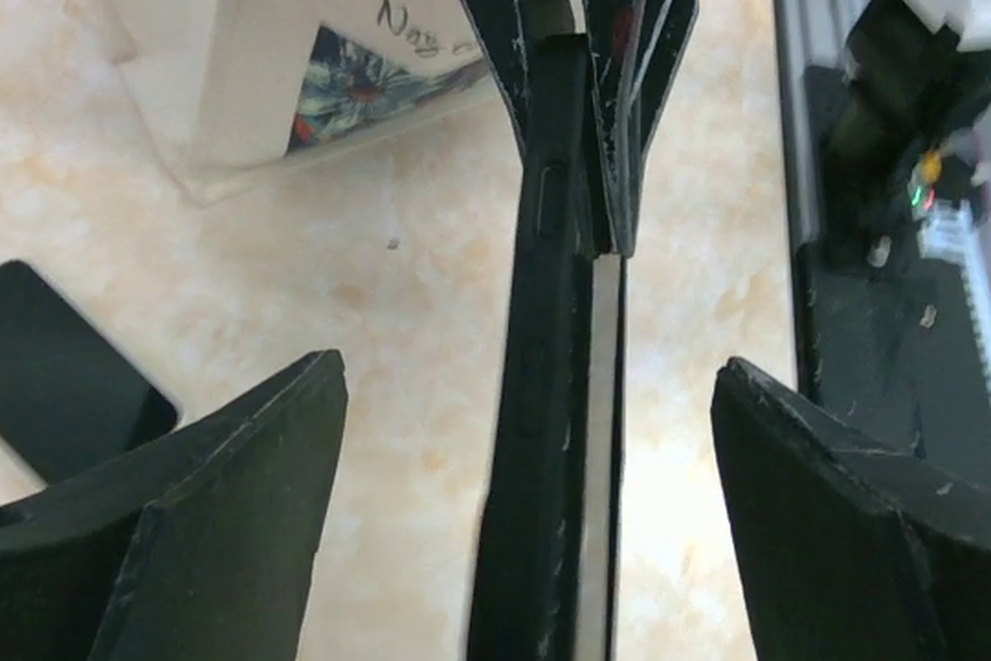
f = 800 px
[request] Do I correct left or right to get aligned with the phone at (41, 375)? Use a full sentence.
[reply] To bring the tool in line with the phone at (41, 375), nudge it left.
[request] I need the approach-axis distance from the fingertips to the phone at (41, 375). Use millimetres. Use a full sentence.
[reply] The forward distance from the fingertips along the tool axis to the phone at (41, 375) is 141 mm.
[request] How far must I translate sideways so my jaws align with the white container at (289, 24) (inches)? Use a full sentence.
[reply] In the left-right direction, the white container at (289, 24) is displaced from the claw by 4.6 in left.
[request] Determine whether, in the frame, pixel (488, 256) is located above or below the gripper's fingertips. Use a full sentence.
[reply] Pixel (488, 256) appears above the gripper's fingertips in the frame.
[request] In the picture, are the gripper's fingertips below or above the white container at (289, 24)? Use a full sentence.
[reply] The gripper's fingertips appear below the white container at (289, 24) in the picture.
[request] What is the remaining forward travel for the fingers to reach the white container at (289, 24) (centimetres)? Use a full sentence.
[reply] In the gripper's forward direction, the gap from the tips to the white container at (289, 24) measures 27.1 cm.
